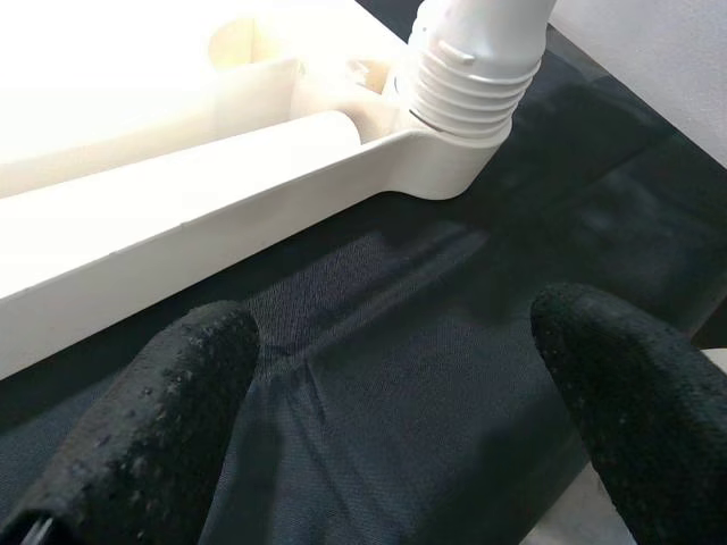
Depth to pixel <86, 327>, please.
14.6 centimeters
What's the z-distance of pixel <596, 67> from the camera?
35.9 centimeters
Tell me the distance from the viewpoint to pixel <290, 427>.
15.4 centimeters
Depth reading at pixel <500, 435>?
17.1 centimeters
